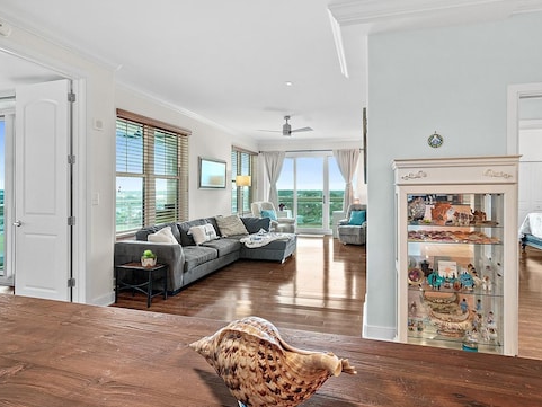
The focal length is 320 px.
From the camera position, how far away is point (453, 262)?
2.19 meters

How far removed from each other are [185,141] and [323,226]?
459 cm

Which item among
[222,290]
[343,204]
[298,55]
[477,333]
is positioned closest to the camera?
[477,333]

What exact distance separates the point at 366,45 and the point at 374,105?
1.92ft

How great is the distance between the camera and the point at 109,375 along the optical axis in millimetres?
732

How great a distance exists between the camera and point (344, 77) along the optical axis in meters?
3.89

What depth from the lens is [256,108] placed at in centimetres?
559

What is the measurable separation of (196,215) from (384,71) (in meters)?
4.58

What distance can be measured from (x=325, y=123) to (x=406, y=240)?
4.89m

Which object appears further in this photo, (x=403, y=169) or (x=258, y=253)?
(x=258, y=253)

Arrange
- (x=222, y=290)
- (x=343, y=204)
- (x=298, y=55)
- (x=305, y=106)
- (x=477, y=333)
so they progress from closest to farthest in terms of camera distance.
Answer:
(x=477, y=333) → (x=298, y=55) → (x=222, y=290) → (x=305, y=106) → (x=343, y=204)

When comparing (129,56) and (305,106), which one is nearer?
(129,56)

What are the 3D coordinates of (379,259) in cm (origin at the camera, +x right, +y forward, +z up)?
(89, 259, -46)

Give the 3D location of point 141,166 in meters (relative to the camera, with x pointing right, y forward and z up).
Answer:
(-1.92, 5.00, 0.57)

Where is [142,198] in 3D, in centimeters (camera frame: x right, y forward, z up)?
(-193, 506, 8)

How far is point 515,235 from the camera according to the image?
197 cm

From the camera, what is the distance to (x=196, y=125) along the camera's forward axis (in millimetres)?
6165

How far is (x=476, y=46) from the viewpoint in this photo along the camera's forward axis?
7.54 ft

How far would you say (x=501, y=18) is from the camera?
87.1 inches

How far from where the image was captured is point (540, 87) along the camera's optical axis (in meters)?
2.16

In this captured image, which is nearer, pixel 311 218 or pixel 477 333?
pixel 477 333

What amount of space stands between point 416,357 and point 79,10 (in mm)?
3185

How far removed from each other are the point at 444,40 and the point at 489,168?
111cm
